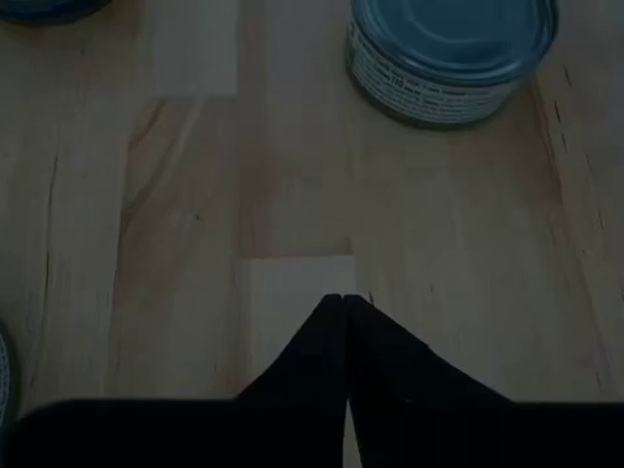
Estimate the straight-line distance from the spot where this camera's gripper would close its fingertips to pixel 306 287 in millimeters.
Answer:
52

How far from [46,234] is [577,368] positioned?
0.208 m

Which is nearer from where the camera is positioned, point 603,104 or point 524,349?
point 524,349

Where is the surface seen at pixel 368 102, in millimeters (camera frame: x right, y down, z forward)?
(26, -60, 192)

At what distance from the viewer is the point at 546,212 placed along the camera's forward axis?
0.177m

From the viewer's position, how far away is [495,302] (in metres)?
0.162

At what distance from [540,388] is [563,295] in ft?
0.123

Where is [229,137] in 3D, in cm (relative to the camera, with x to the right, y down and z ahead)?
(-3.6, -4.2, 18.2)

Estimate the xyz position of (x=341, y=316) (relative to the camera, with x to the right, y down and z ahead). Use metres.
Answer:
(0.006, 0.017, 0.088)

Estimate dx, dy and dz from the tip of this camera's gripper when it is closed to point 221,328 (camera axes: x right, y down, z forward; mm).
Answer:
(-41, 15, 44)

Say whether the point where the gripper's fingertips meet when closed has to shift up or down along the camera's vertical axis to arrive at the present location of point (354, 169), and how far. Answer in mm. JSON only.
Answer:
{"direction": "up", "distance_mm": 46}

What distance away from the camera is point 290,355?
0.070m

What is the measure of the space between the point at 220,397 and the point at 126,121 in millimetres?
123

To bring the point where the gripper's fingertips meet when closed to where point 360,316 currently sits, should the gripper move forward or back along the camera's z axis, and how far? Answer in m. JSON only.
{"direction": "back", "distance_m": 0.021}

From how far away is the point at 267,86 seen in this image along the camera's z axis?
19.3 centimetres

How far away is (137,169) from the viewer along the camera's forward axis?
0.174 meters

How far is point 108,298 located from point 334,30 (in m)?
0.160

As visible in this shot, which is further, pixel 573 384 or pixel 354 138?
pixel 354 138

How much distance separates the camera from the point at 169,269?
160mm

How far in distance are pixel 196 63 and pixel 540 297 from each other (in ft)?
0.588

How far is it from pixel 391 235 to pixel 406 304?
0.028 metres

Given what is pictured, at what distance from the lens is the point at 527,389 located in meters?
0.151

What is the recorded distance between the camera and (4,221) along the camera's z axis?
16.3cm

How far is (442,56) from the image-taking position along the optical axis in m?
0.164

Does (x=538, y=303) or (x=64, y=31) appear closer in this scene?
(x=538, y=303)
